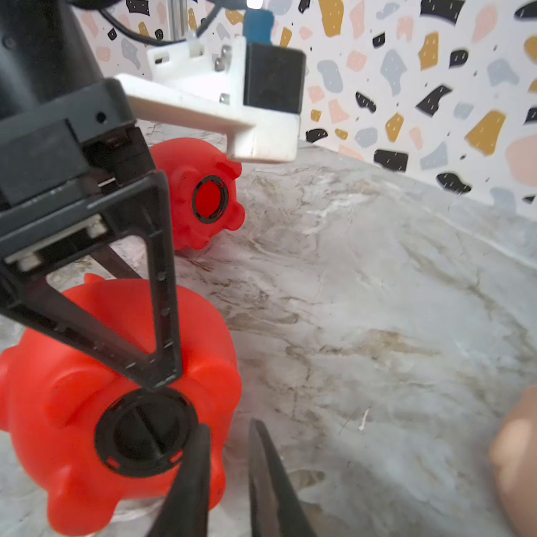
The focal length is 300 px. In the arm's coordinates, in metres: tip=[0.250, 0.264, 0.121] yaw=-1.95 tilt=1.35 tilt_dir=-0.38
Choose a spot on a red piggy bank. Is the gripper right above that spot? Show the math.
Red piggy bank: pixel (98, 433)
Where the gripper would land: (229, 533)
Offset right in the image ~ -0.054 m
Offset up in the image ~ 0.013 m
Image right, in the arm's axes = (cos(yaw), sin(yaw)) = (cos(-1.95), sin(-1.95)) = (-0.370, -0.929)
Image up, in the arm's axes = (-sin(yaw), cos(yaw)) = (0.929, -0.370)
Move = offset right * image right + offset up * image up = -0.054 * (-0.370, -0.929) + 0.013 * (0.929, -0.370) = (0.032, 0.045) m
New position = tip + move = (0.250, 0.264) + (0.032, 0.045) = (0.282, 0.309) m
Length of the move = sqrt(0.032**2 + 0.045**2) = 0.055 m
Lined up (within 0.02 m)? 0.055 >= 0.02, so no
